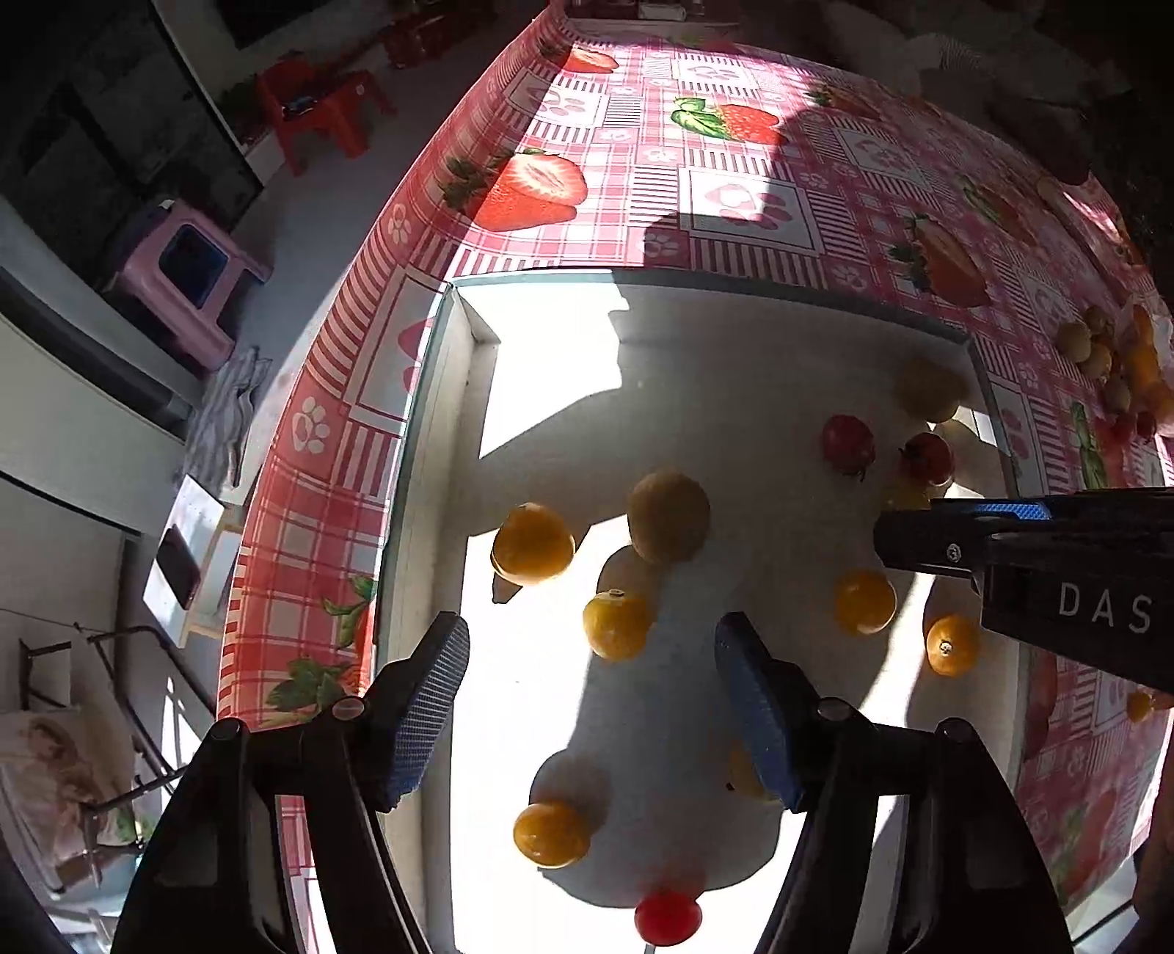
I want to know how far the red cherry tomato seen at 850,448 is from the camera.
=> 13.8 cm.
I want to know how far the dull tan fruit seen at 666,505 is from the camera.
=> 12.9 cm.
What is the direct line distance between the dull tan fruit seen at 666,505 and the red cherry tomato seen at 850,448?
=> 7.1 cm.
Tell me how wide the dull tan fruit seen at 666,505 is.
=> 2.4 cm.
